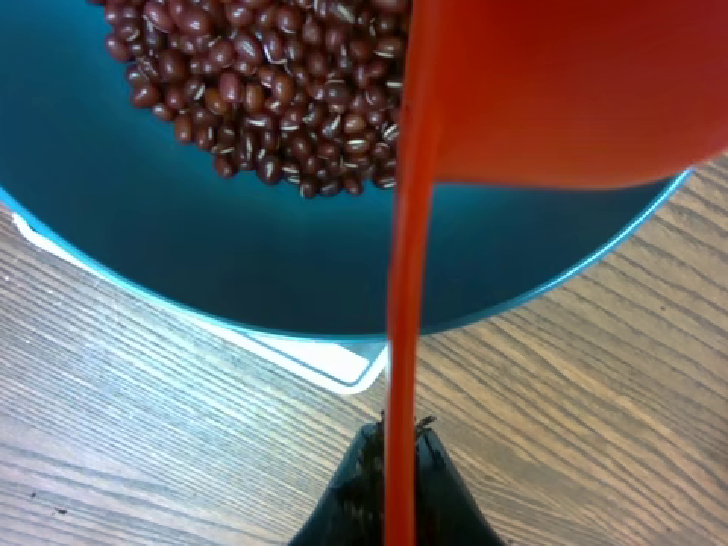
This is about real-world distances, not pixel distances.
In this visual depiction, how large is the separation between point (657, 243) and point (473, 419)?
11.5cm

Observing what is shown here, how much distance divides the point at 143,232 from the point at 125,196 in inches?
0.45

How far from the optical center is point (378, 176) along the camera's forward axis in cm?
14.7

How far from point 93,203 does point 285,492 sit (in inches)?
7.43

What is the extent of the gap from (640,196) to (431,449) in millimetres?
67

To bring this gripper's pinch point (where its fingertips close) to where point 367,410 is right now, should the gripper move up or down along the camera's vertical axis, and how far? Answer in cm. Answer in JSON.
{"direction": "down", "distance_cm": 3.0}

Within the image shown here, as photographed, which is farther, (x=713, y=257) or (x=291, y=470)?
(x=291, y=470)

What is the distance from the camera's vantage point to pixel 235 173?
0.471ft

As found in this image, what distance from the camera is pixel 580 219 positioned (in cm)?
10.7

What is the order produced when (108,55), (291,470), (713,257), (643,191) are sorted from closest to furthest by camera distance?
(643,191)
(108,55)
(713,257)
(291,470)

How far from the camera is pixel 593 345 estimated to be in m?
0.22

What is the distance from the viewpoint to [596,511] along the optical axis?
9.84 inches

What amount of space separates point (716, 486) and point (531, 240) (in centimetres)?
22.9

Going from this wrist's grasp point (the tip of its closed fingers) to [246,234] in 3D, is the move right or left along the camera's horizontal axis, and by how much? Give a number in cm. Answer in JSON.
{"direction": "left", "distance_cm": 3.9}

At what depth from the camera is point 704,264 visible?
0.20 metres

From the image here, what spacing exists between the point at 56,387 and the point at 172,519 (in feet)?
0.29

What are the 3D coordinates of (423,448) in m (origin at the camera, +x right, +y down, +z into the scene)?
(0.010, 0.029, 0.080)

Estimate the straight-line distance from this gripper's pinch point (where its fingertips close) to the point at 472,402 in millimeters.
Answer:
144

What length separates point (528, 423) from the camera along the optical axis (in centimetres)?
23.3

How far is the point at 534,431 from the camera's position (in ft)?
0.77

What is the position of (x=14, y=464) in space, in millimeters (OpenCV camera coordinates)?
(-167, 92, 250)

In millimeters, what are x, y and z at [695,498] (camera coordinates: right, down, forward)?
(176, 120, 245)

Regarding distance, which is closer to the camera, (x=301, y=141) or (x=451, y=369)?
(x=301, y=141)

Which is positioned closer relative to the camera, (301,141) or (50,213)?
(50,213)

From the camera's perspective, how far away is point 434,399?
23.0 centimetres

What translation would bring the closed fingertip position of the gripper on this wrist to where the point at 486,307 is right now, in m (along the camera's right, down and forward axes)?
(0.017, -0.027, 0.007)

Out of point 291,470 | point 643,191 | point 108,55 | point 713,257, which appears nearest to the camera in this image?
point 643,191
